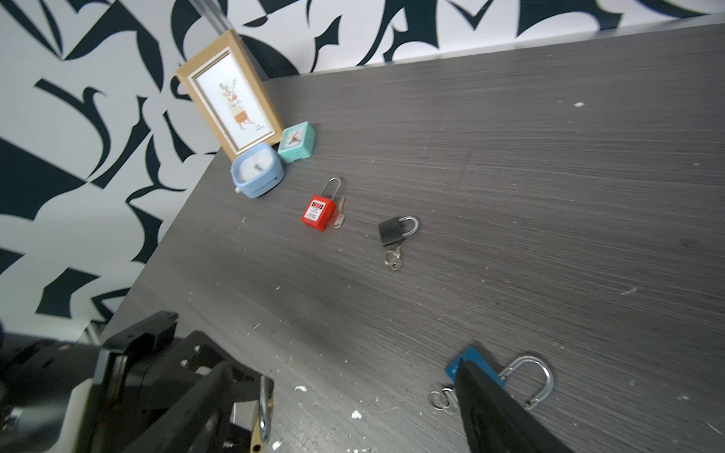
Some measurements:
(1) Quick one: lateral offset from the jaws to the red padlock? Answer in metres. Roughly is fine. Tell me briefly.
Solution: From here, 0.04 m to the left.
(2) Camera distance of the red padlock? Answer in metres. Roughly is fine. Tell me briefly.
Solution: About 0.39 m from the camera.
